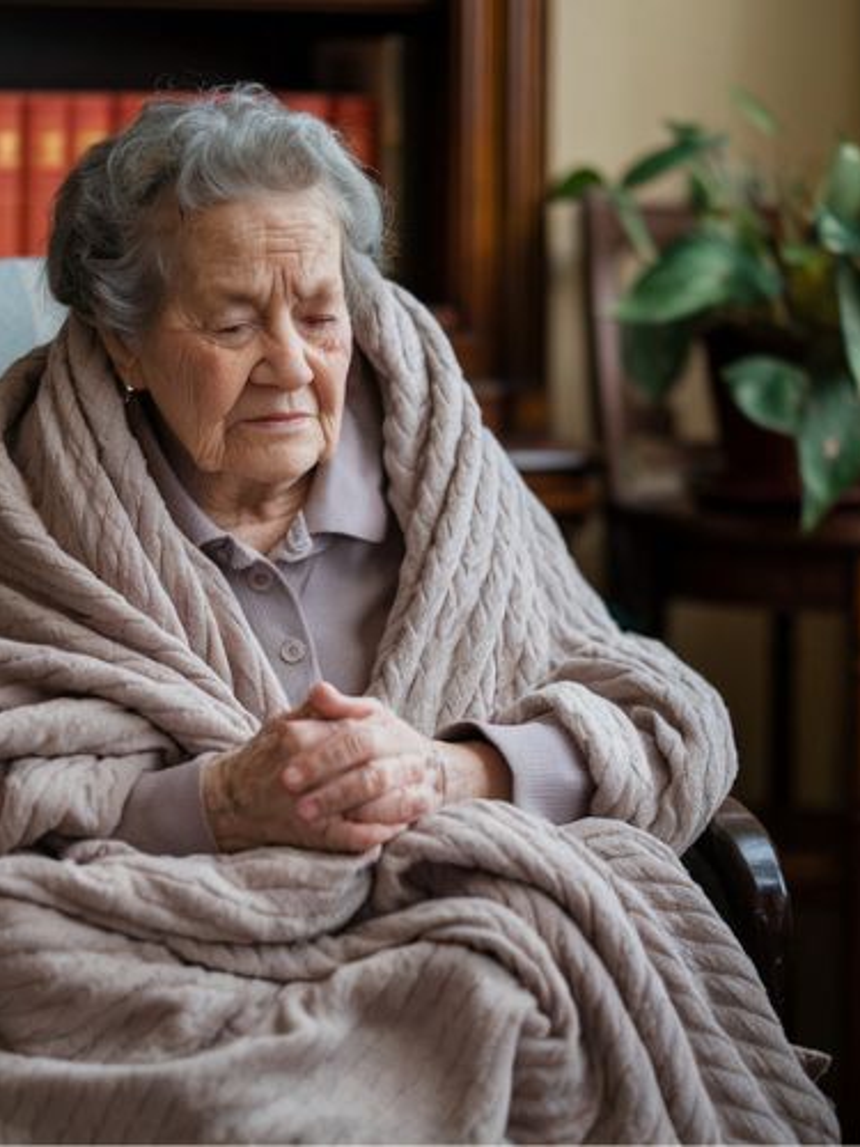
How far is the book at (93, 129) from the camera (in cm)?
271.5
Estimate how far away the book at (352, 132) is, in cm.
282.4
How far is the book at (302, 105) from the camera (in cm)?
280.3
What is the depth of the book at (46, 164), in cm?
271.1
